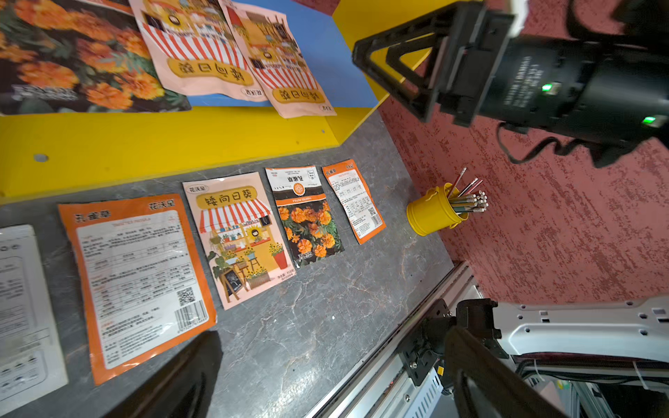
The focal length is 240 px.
Tell me how long the orange-backed bag at pixel column 147, row 298 is, end to end.
(A) 30.7 cm (B) 17.0 cm (C) 55.5 cm (D) 100.4 cm
Answer: (B)
